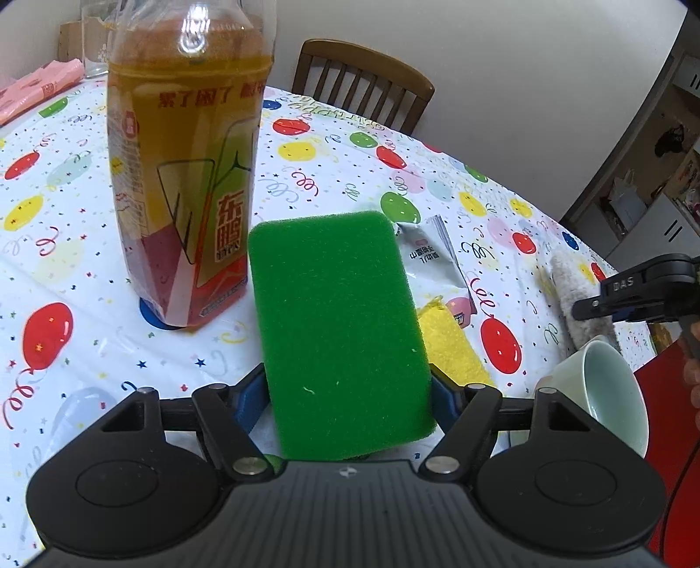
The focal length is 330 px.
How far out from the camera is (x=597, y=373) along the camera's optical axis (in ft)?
0.56

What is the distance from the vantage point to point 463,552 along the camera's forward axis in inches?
1.40

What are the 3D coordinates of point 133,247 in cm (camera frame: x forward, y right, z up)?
(12.5, -9.7, 2.0)

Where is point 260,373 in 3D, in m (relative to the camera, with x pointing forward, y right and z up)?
(0.127, -0.035, -0.034)

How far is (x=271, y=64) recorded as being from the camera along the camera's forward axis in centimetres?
9.6

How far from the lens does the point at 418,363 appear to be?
0.408 feet

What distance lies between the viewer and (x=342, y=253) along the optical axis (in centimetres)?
13.5

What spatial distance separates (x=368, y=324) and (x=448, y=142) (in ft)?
3.59

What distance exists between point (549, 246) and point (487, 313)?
0.719ft

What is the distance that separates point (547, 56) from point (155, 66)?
1.16m

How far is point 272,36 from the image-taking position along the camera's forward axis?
0.293 ft

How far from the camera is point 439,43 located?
0.77 meters

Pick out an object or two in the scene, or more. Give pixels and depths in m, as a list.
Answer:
- yellow cloth (455, 345): 0.173 m
- silver packet (438, 258): 0.205 m
- balloon-print tablecloth (66, 245): 0.168 m
- sock (570, 280): 0.267 m
- tall yellow drink bottle (188, 175): 0.101 m
- green sponge (337, 323): 0.126 m

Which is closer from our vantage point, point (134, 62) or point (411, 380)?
point (134, 62)

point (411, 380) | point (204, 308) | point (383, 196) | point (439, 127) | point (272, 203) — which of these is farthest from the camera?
point (439, 127)

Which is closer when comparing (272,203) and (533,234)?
(272,203)

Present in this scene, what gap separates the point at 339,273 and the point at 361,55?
100.5 cm

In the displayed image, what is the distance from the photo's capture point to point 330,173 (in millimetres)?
310
